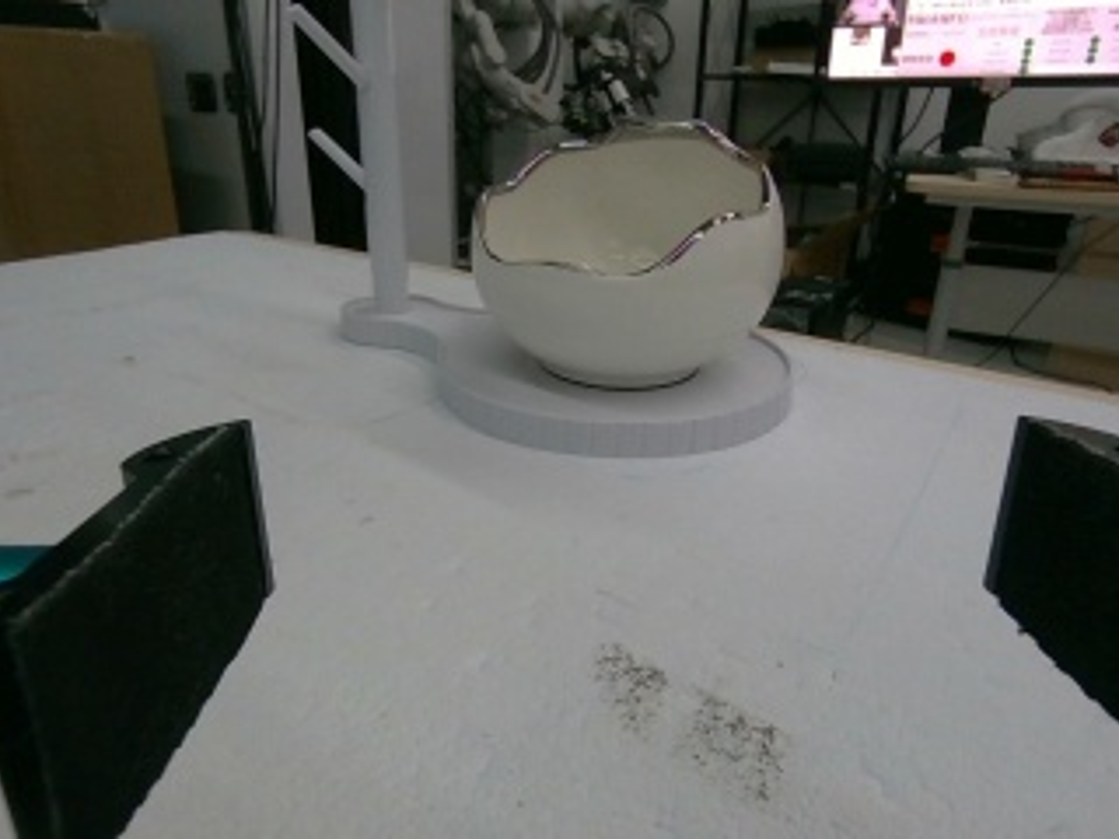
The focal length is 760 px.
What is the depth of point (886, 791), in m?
0.158
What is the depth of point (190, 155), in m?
2.343
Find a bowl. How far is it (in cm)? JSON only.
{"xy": [624, 246], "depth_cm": 37.8}
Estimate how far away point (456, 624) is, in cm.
20.8
